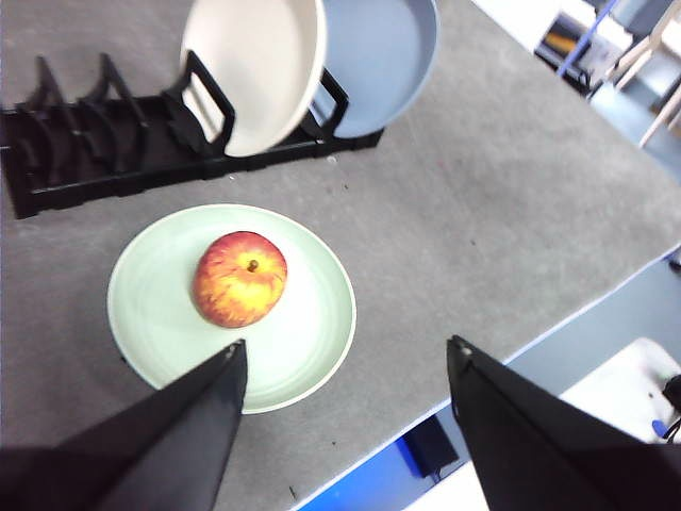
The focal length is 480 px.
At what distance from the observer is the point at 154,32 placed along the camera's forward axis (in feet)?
2.03

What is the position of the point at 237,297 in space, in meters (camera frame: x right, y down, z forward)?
(-0.082, 0.031, 0.359)

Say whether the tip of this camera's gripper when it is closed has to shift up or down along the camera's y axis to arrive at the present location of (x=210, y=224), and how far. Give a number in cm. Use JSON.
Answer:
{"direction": "up", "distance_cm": 5.6}

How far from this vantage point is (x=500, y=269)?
562mm

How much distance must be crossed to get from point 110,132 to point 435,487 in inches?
16.83

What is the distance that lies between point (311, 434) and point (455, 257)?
0.884 ft

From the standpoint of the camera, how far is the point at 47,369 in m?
0.34

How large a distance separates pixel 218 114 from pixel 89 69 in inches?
6.09

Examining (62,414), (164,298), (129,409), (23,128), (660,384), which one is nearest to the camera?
(129,409)

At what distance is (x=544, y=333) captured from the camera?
1.720ft

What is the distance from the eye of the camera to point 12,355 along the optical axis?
1.121 feet

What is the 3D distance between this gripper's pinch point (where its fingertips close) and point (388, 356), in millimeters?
318

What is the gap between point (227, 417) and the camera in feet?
0.38

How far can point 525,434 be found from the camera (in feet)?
0.30

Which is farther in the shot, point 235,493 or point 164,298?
point 164,298

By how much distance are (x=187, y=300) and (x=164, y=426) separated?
0.34m

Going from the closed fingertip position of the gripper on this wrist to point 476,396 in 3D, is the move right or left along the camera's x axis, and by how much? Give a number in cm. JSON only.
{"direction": "right", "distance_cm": 3.0}

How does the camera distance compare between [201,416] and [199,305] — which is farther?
[199,305]

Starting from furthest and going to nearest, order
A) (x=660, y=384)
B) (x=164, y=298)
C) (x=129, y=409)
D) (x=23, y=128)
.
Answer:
1. (x=660, y=384)
2. (x=23, y=128)
3. (x=164, y=298)
4. (x=129, y=409)

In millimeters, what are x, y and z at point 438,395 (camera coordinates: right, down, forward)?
(81, 125, 435)

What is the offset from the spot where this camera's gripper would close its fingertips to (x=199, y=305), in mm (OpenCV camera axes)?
(-116, 11, 245)

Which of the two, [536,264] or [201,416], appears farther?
[536,264]

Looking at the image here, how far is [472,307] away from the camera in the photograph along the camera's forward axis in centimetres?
51.3

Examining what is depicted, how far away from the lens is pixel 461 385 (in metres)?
0.12

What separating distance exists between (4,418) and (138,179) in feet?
0.74

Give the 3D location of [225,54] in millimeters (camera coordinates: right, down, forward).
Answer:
(-131, -213, 514)

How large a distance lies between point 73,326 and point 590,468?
38.4 cm
